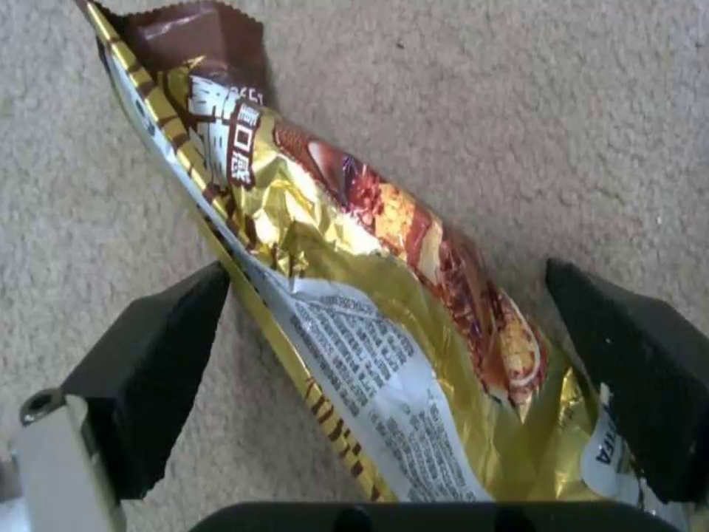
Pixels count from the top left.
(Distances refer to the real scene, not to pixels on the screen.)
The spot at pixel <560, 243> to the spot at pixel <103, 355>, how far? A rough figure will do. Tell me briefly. Around 13 cm.
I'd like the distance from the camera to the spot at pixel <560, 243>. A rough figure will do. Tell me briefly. About 11 cm from the camera.
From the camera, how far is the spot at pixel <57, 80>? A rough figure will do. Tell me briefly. Looks like 12 cm.
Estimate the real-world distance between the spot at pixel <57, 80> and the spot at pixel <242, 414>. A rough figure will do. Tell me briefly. Estimated: 10 cm.
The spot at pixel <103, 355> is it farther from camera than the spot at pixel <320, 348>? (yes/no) no
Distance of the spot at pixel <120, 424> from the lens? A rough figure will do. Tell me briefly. It's about 7 cm away.
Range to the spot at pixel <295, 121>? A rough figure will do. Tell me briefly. Approximately 12 cm.
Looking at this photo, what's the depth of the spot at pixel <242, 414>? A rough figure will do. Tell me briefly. About 12 cm from the camera.
